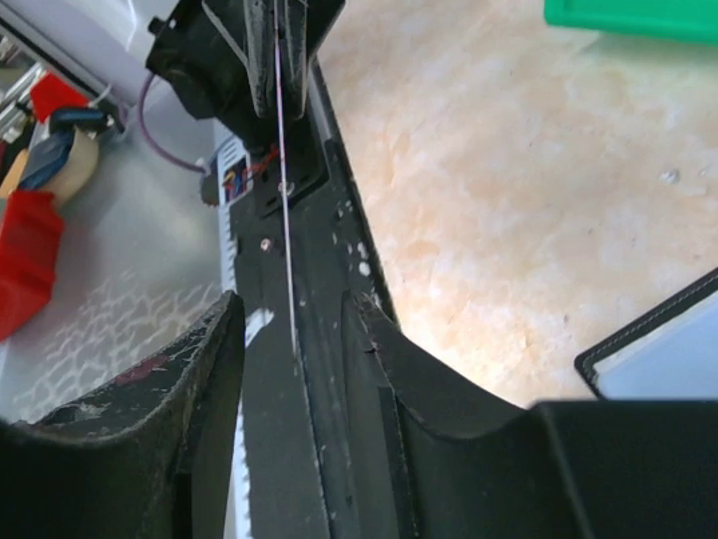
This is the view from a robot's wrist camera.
**Question:** Would a 9 cm advance of the TCP along its approach vector fall short of the green bin seen at [694, 11]?
A) No B) Yes
**Answer:** B

**Question:** Does the end effector have to travel left to line up with the green bin seen at [694, 11]?
A) No B) Yes
**Answer:** A

